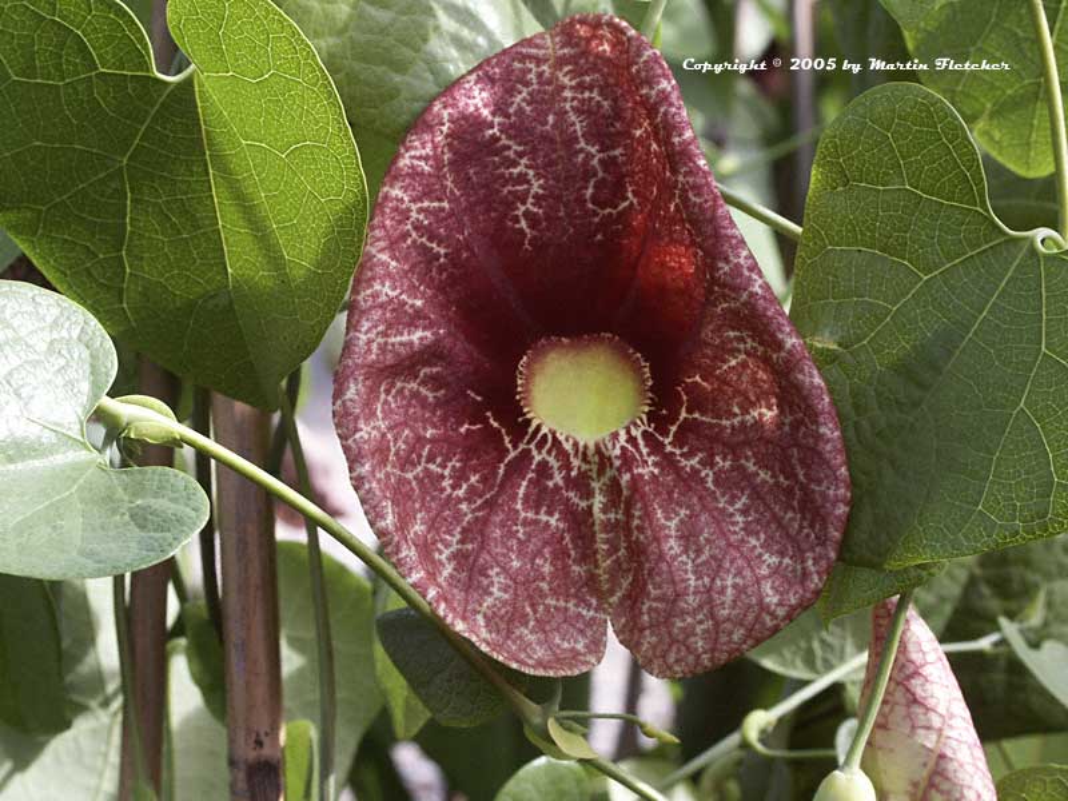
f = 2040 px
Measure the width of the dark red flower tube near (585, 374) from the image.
144 mm.
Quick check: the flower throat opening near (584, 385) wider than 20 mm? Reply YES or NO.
YES.
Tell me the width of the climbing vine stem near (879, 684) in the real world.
3 mm.
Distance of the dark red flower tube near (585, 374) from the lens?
489 mm.
